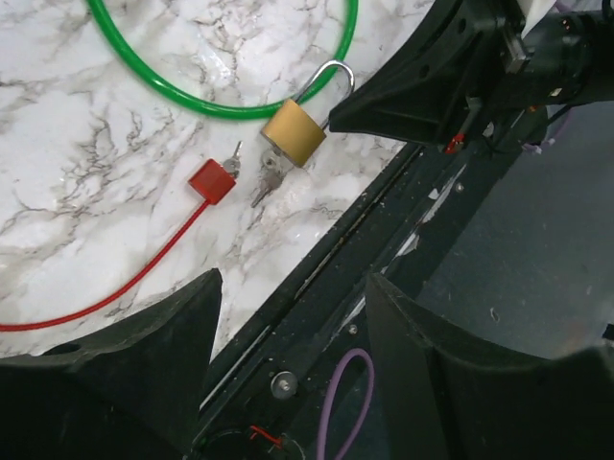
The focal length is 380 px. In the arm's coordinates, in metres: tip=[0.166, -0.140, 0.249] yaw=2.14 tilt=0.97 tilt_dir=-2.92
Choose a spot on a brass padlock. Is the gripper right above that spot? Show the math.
Brass padlock: pixel (293, 133)
Going straight down, the gripper lands at: (196, 258)
Offset right in the picture ≈ 0.090 m
Offset up in the picture ≈ 0.123 m
Picture right, in the arm's axes = (cos(yaw), sin(yaw)) = (cos(2.14), sin(2.14)) = (-0.539, 0.842)
Picture up, in the arm's axes = (-sin(yaw), cos(yaw)) = (-0.842, -0.539)
Move = offset right × picture right + offset up × picture up = 0.090 × (-0.539, 0.842) + 0.123 × (-0.842, -0.539) = (-0.152, 0.009) m
Goal = tip + move = (0.166, -0.140) + (-0.152, 0.009) = (0.014, -0.131) m
Length of the move = √((-0.152)² + 0.009²) = 0.152 m
Lined up (within 0.02 m)? 0.152 ≥ 0.02, so no
